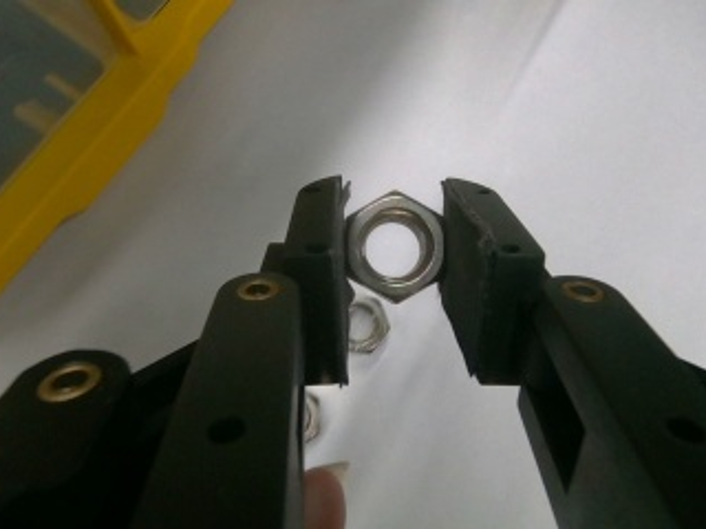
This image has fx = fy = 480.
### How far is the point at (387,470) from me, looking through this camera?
The camera is 17.6cm from the point at (387,470).

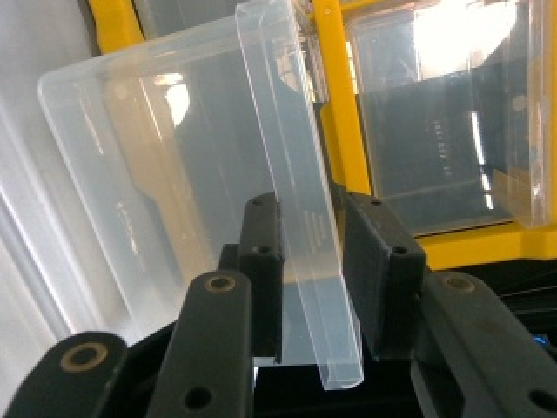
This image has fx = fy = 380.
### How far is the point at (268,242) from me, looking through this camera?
The camera is 8.1cm from the point at (268,242).

